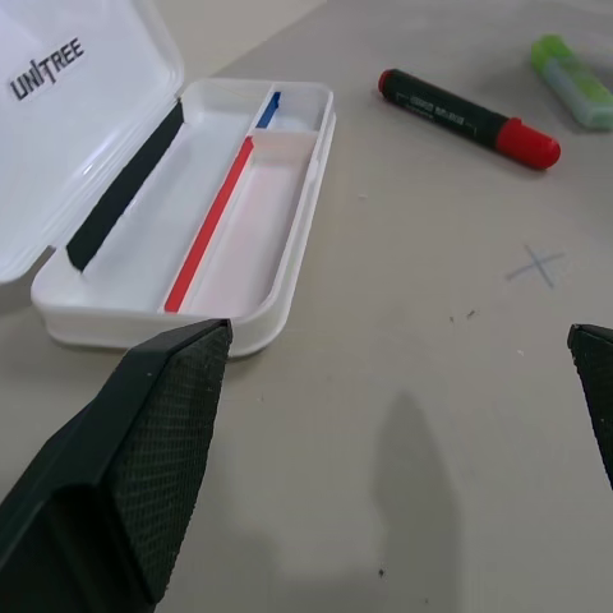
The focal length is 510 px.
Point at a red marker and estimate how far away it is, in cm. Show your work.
Location: (493, 130)
Endpoints: (462, 134), (475, 105)
Size in the image = √((475 - 462)² + (134 - 105)²) = 32 px
Actual size ≈ 1.8 cm
Distance from the camera = focal length × actual size / size in the image = 510 × 1.8 / 32 = 28.7 cm
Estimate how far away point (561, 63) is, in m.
0.335
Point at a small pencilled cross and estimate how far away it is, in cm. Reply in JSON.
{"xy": [539, 262], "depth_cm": 20.9}
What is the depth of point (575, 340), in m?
0.103
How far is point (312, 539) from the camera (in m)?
0.126
